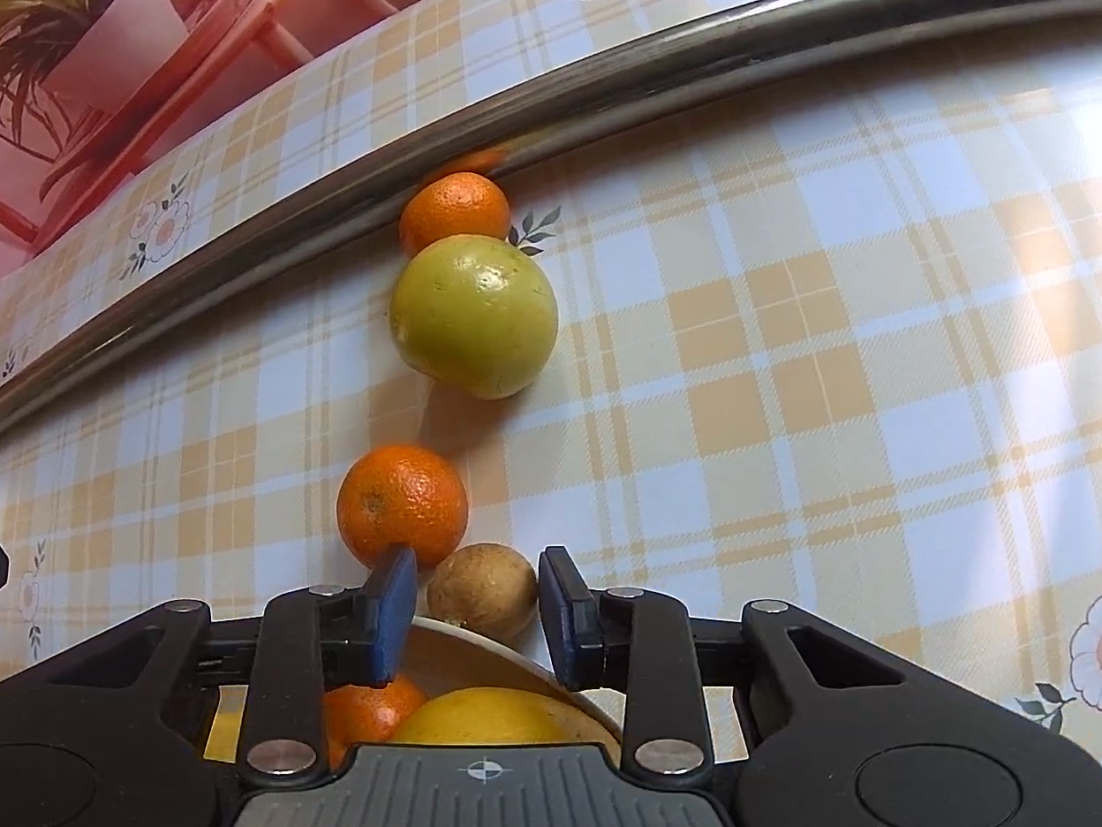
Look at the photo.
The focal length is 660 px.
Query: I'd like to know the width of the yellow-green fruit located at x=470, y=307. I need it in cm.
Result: 4.5 cm
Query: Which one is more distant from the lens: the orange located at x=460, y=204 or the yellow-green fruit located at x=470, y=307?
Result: the orange
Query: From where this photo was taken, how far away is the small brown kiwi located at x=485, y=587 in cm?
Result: 16.2 cm
